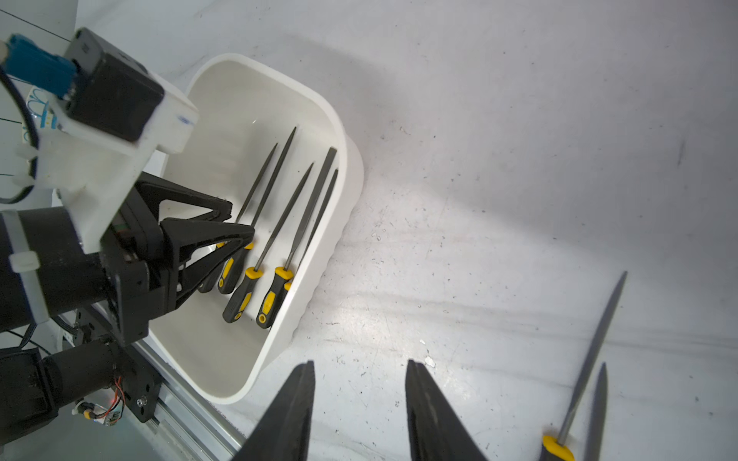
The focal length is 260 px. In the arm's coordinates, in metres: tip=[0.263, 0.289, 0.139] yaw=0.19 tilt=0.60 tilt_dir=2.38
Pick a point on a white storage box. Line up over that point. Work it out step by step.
White storage box: at (252, 103)
Spot straight below the gripper: (420, 298)
Error right in the picture ≈ -0.156 m
Error up in the picture ≈ 0.167 m
Picture right, in the arm's axes = (cos(yaw), sin(yaw)) = (cos(0.19), sin(0.19)) = (0.982, 0.189)
Picture up, in the arm's axes = (-sin(yaw), cos(yaw)) = (-0.189, 0.982)
Move = error right · picture right + error up · picture up = -0.156 · (0.982, 0.189) + 0.167 · (-0.189, 0.982) = (-0.185, 0.135) m
New position = tip + move = (0.263, 0.289) + (-0.185, 0.135) = (0.078, 0.424) m
Distance to move = √((-0.185)² + 0.135²) = 0.229 m
Already lined up (within 0.02 m)? 0.229 ≥ 0.02, so no
